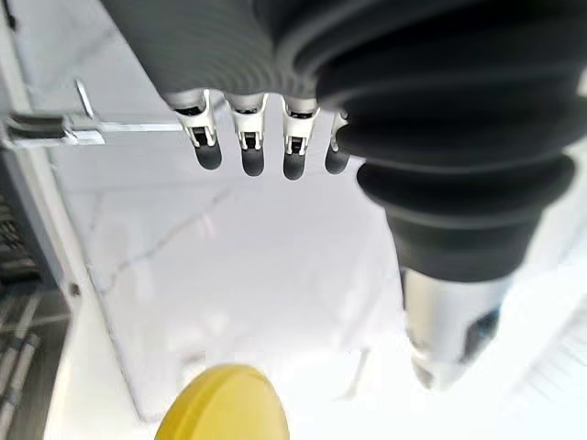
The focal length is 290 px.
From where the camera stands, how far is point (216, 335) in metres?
0.810

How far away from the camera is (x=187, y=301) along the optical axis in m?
0.711

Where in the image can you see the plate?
(221, 404)

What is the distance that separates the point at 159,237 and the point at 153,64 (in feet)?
1.945

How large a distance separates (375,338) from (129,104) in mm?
1206

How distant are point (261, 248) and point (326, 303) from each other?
365 millimetres

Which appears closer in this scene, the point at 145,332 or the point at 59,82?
the point at 59,82

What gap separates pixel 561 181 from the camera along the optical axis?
0.161 feet

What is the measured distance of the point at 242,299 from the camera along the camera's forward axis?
2.594 ft

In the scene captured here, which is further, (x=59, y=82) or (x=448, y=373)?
(x=59, y=82)

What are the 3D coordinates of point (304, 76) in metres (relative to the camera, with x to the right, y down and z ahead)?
(0.001, -0.038, 0.069)

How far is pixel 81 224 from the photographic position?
1.723ft

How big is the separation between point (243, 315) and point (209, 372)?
0.579 meters

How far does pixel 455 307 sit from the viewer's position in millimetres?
66

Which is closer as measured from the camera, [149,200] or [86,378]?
[86,378]

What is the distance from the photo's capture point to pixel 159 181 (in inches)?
21.86

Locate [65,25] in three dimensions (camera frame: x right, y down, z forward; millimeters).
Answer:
(-336, -300, 400)

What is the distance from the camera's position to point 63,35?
40.4 centimetres
